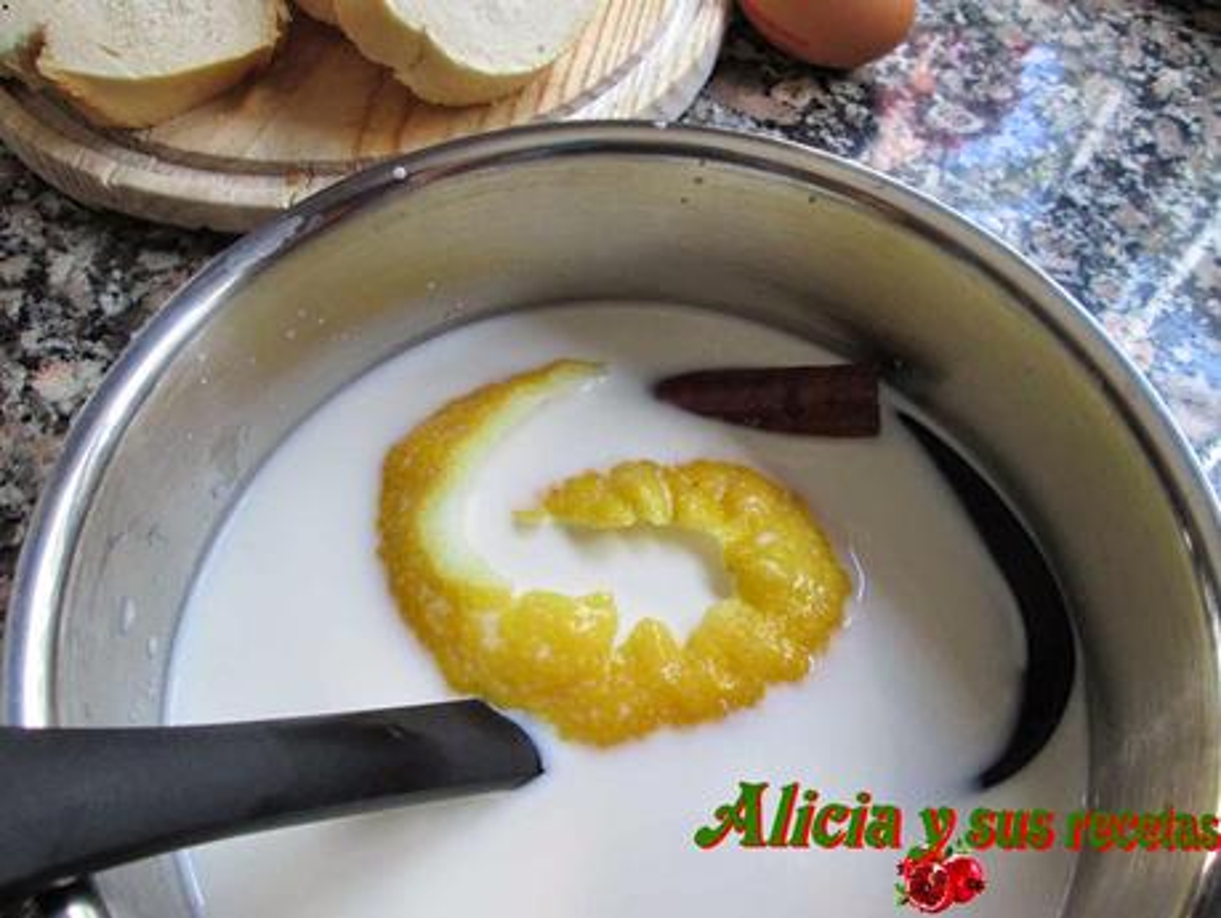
i need the depth for the citrus peel spiral
37.8 centimeters.
Now find how far the cinnamon stick seen at x=783, y=397 is from the citrus peel spiral seen at x=581, y=631.
7.3 centimeters.
What's the depth to the cinnamon stick?
41.8 centimeters.
how far is the surface at x=288, y=419 from the surface at x=501, y=538 in real life
5.2 centimeters.
Say whether the surface at x=796, y=629 is located less than 90 centimeters from the camera that shot this. (Y/N)
Y.
Is the surface at x=501, y=538 more than 55 centimeters from where the picture was taken? (Y/N)
N.
Tell me the distance from the viewpoint to the surface at x=371, y=474.
40.6 centimeters.
What is the distance between the camera and the surface at x=288, y=419?
41.3 centimeters.
